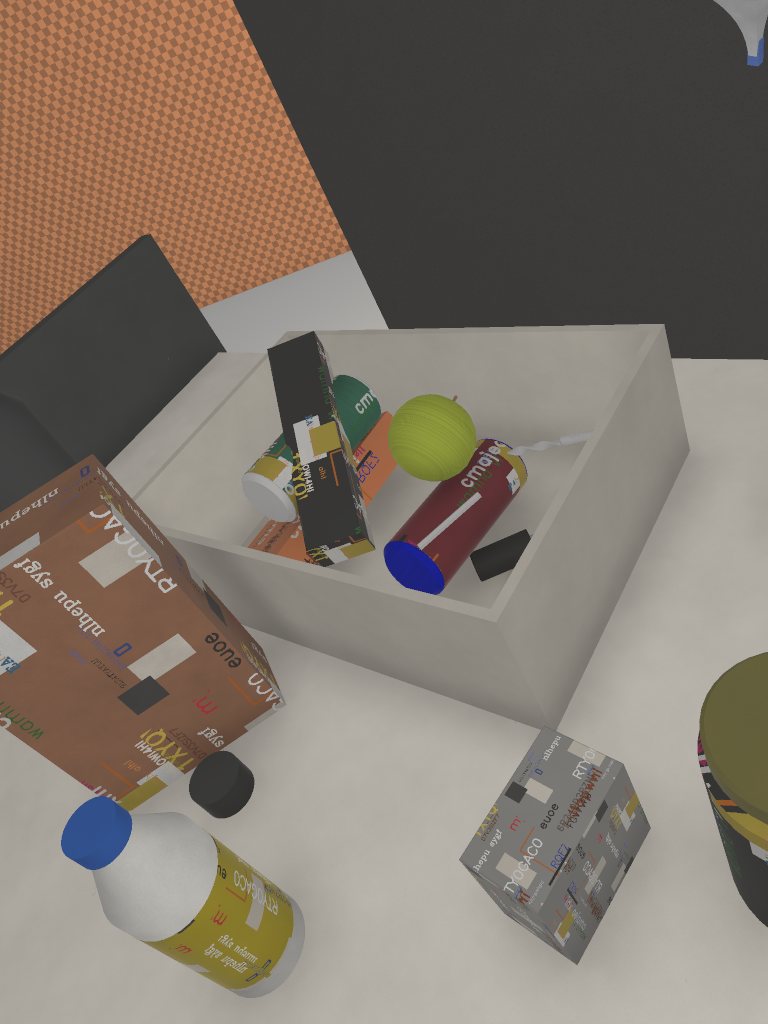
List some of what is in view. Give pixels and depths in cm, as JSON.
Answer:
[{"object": "bottle", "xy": [187, 895], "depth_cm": 37.8}]

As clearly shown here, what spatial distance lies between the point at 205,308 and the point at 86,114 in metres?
0.860

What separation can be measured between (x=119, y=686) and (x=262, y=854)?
147 mm

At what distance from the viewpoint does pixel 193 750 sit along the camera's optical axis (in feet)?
1.882

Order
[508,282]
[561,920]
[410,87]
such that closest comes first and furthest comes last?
[561,920] < [410,87] < [508,282]

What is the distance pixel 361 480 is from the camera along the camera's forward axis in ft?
2.166

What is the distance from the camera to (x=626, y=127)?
907 millimetres

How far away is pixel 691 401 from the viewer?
0.641 m

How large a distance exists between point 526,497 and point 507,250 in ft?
2.043

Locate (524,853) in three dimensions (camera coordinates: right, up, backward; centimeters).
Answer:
(6.6, -16.1, -36.4)

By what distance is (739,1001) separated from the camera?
354 mm

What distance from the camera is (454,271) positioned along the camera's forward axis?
1.218 metres

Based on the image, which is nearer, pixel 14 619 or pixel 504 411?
pixel 14 619

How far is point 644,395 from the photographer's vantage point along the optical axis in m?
0.520

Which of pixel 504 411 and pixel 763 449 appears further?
pixel 504 411

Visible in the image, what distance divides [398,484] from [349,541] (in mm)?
166

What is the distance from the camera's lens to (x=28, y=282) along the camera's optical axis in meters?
3.438

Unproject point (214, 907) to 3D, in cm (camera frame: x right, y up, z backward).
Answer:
(-8.7, -20.2, -39.3)
